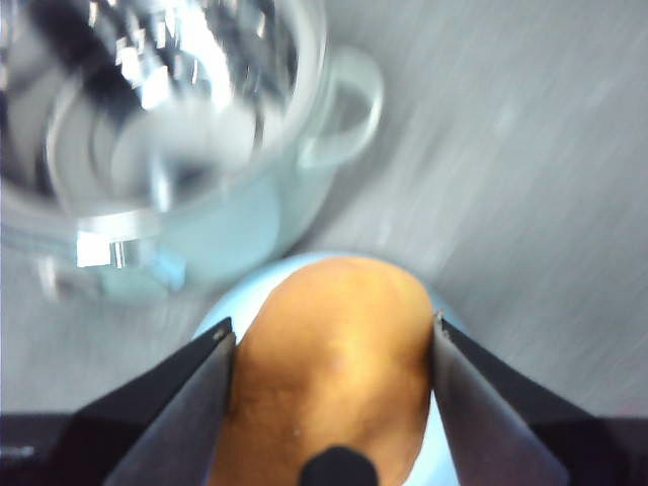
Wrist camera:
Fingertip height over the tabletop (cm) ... 20
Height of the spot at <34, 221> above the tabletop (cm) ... 13
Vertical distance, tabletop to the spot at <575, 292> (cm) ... 0
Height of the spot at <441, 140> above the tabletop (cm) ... 0
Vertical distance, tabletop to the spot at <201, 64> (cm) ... 6
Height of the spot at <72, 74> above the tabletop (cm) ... 8
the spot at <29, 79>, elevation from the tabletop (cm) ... 10
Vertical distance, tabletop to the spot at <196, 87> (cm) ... 4
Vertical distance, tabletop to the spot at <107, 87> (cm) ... 6
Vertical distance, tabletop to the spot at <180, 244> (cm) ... 11
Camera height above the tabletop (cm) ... 34
